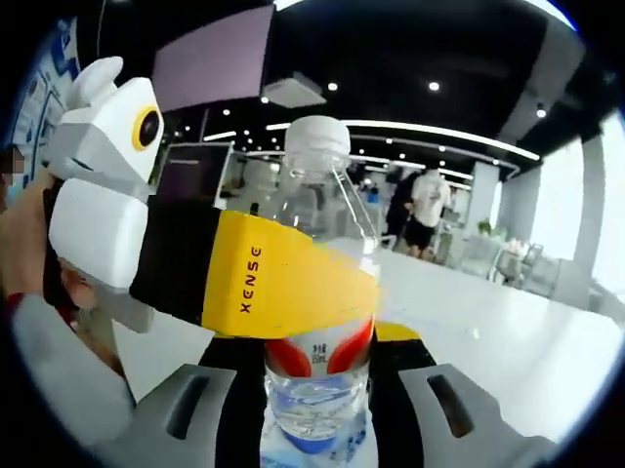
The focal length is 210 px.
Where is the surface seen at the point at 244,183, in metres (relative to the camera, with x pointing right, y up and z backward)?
(-1.794, 1.156, -4.854)

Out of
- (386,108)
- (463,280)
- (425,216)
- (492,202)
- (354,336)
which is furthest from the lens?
(492,202)

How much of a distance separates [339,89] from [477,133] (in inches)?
115.40

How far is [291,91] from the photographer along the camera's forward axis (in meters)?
2.715

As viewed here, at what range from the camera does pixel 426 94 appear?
245.6 cm

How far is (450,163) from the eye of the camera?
176.22 inches

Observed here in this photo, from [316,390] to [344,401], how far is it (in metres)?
0.019

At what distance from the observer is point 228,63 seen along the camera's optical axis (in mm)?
428

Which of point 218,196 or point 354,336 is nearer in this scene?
point 354,336

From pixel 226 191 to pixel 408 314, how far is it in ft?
17.159

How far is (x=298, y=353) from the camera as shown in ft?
0.233

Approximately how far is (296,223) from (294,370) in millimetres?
61

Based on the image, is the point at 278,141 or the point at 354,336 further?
the point at 278,141

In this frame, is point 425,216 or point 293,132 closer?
point 293,132

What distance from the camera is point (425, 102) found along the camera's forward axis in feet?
8.890

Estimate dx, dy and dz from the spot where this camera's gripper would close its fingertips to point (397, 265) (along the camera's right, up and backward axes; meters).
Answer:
(0.348, -0.102, -0.734)

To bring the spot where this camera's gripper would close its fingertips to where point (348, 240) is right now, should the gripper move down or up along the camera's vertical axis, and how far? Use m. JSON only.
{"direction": "up", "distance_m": 0.051}

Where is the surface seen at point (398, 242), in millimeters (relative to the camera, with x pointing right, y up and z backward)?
(1099, -163, -2625)

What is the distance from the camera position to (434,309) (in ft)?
1.670

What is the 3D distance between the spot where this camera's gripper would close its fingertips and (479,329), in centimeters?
56.3

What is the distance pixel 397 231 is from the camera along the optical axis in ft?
8.680

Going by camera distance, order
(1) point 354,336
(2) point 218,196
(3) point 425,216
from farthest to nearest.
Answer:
1. (3) point 425,216
2. (2) point 218,196
3. (1) point 354,336

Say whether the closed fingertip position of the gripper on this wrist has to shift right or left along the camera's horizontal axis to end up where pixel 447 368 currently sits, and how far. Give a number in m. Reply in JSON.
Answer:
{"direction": "right", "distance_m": 0.037}

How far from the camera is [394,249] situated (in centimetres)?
262.0

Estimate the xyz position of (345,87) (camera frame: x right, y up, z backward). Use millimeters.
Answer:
(479, 2417, -2875)

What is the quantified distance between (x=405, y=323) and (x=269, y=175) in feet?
15.716

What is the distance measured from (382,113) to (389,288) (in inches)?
157.37
